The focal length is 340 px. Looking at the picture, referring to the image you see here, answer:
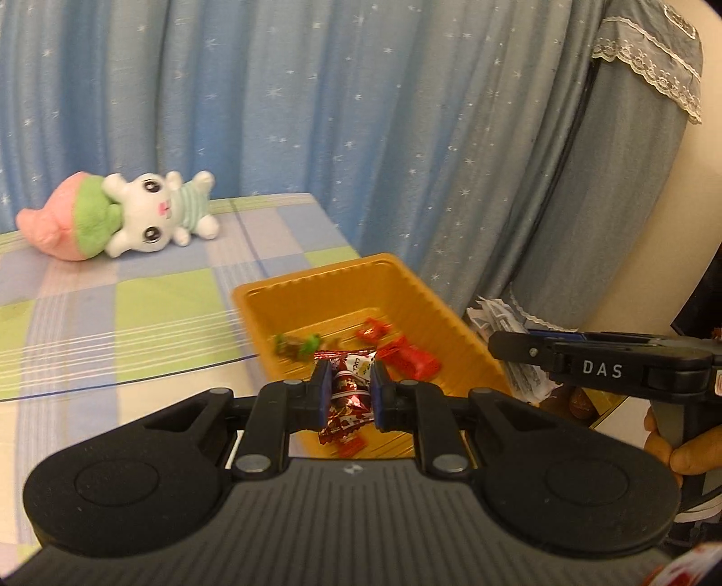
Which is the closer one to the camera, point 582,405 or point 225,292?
point 225,292

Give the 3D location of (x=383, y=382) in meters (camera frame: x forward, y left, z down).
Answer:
(0.113, -0.011, 0.033)

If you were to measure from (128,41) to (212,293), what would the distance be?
479 mm

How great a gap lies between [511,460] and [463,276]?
1323 millimetres

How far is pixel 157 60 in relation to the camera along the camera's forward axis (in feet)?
1.476

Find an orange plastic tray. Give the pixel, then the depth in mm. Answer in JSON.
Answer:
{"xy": [433, 298], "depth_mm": 390}

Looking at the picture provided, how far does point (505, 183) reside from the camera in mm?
1065

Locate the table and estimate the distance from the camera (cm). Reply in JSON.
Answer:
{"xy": [136, 316], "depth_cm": 36.8}

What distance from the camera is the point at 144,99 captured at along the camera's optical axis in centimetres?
47.1

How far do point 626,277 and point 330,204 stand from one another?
1.212 meters

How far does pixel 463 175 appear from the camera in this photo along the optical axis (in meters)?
1.081

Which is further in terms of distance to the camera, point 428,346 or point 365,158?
point 365,158

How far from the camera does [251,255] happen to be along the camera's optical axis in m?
0.509

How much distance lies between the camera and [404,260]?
3.370 feet

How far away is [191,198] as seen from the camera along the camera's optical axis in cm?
49.1

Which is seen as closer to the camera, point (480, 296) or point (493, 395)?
point (493, 395)

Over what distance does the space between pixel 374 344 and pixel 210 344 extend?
194 millimetres

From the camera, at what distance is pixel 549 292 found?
1.088 meters

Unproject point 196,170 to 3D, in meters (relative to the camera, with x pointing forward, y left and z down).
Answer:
(0.688, 0.360, -0.267)
